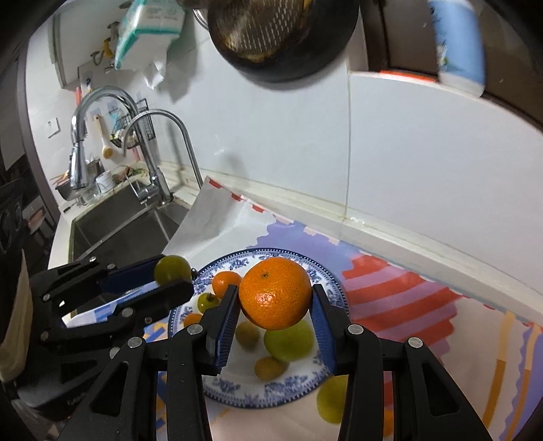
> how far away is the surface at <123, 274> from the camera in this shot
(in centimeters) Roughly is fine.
Around 12 cm.
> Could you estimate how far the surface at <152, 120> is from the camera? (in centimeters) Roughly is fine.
Around 54 cm.
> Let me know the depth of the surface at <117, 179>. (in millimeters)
Around 781 mm.
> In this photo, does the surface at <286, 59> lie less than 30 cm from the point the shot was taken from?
Yes.
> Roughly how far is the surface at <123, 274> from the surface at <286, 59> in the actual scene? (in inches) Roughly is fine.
Around 10 in.
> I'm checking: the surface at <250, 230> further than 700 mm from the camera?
No.
